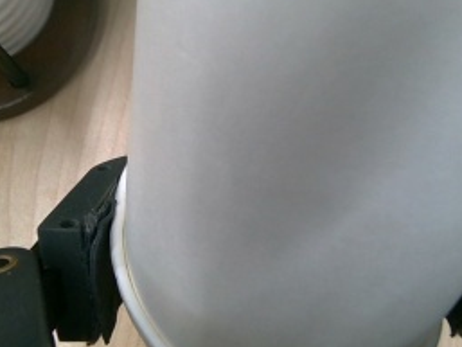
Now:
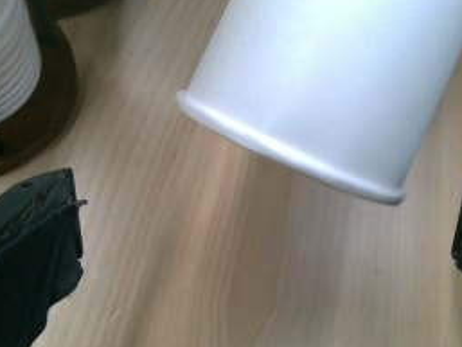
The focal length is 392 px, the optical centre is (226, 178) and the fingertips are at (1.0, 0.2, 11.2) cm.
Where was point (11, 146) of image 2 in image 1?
[37, 76]
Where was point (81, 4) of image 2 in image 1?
out of view
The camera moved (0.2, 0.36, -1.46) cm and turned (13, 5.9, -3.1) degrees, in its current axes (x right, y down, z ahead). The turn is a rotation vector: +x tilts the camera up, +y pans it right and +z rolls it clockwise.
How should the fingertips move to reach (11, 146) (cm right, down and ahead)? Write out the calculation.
Same point in image 1: (37, 76)
Lens distortion: small
Without the rotation = (37, 76) rotated by (-13, -5.9, 3.1) degrees = (-4, 153)
Shift in x = -4 - 11 = -15 px
Pixels from centre = -4 - 226 = -230 px
Depth = (focal length × move right - pixels from centre × move ahead) / shift = (392 × 0.2 - (-230) × (-1.46)) / (-15) = (78.4 - 335.8) / (-15) = -257.4 / (-15) = 17.2 cm
Right of the camera = (x - centre x) × depth / focal length = (11 - 226) × 17.2 / 392 = -9.4 cm
Down from the camera = (y - centre y) × depth / focal length = (146 - 178) × 17.2 / 392 = -1.4 cm
From the fingertips = (right, down, depth) - fingertips = (-9.4, -1.4, 17.2) - (1.0, 0.2, 11.2) = (-10.4, -1.6, 6.0) cm
Is that point where the fingertips would close? no
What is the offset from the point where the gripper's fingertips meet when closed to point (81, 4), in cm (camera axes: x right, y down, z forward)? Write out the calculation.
Same point in image 1: out of view, so can't triangulate
Estimated depth ≈ 21.8 cm
Right of the camera = (x - centre x) × depth / focal length = (81 - 226) × 21.8 / 392 = -8.1 cm
Down from the camera = (y - centre y) × depth / focal length = (4 - 178) × 21.8 / 392 = -9.7 cm
From the fingertips = (right, down, depth) - fingertips = (-8.1, -9.7, 21.8) - (1.0, 0.2, 11.2) = (-9.1, -9.9, 10.6) cm
Is that point where the fingertips would close? no
